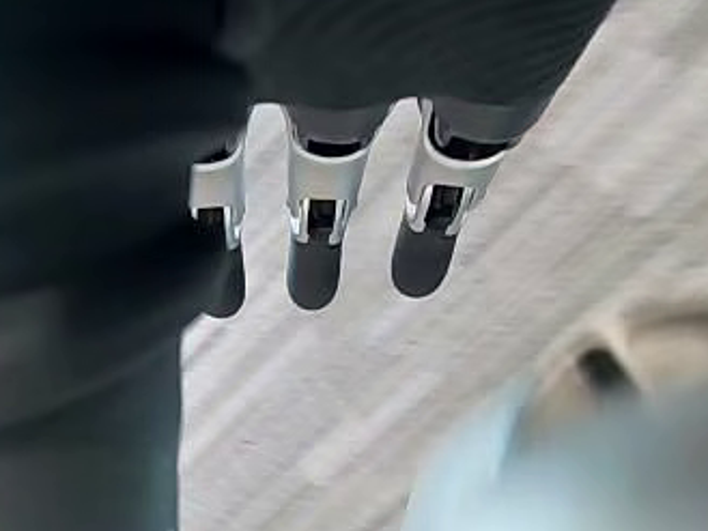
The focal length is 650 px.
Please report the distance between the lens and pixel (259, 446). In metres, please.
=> 0.65 metres
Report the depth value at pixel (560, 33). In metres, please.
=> 0.09 metres
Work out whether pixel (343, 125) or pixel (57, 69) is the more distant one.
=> Pixel (343, 125)
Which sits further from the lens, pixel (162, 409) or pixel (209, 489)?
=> Pixel (209, 489)
